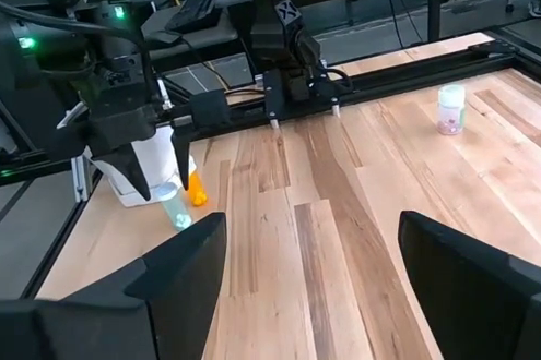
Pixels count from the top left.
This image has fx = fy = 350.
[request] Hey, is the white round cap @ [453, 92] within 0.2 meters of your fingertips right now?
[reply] no
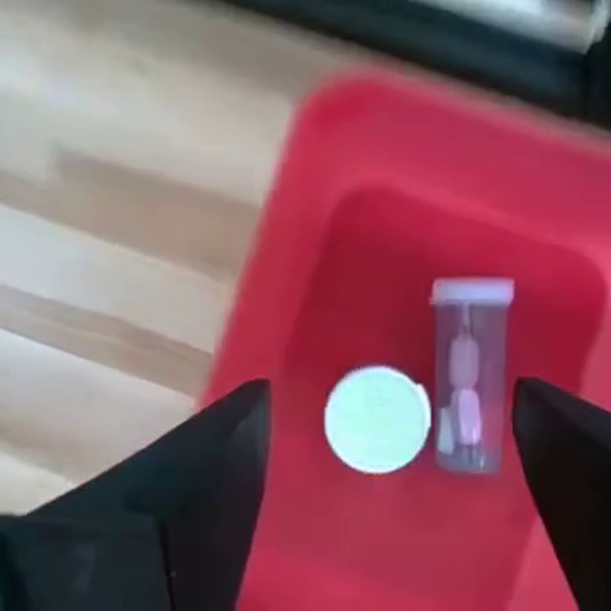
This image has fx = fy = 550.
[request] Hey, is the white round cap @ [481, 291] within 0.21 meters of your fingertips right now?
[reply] yes
